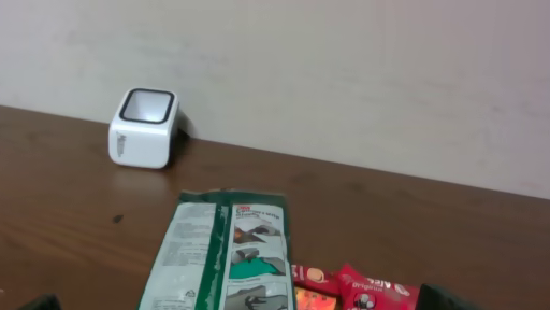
If a bug swapped left and right in a detector, which object would it wrongly call the right one, the white scanner at pixel column 143, row 123 or the orange-red snack packet at pixel column 315, row 303? the white scanner
Scrolling through this picture from its lower end, which of the white scanner at pixel column 143, row 123 or the orange-red snack packet at pixel column 315, row 303 do you come across first? the orange-red snack packet
Viewed from the camera, which direction does the orange-red snack packet at pixel column 315, row 303 move if it trades places with the white scanner at pixel column 143, row 123: right or left? left
With depth measured from the camera, does `depth(the orange-red snack packet at pixel column 315, row 303) > depth(the white scanner at pixel column 143, row 123)` hold? no
